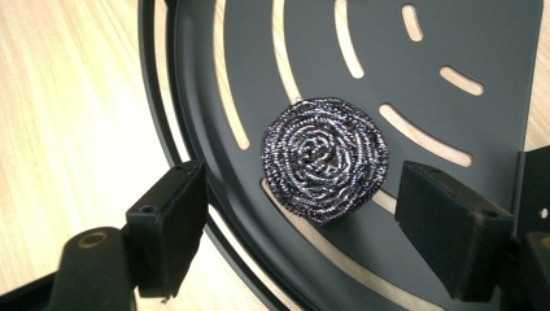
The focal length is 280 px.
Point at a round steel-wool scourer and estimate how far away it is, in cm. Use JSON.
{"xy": [326, 152], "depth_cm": 12.4}
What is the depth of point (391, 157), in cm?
15.8
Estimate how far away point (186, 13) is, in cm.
19.2
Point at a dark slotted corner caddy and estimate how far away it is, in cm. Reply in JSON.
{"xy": [480, 40], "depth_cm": 16.0}
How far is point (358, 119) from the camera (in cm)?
12.8
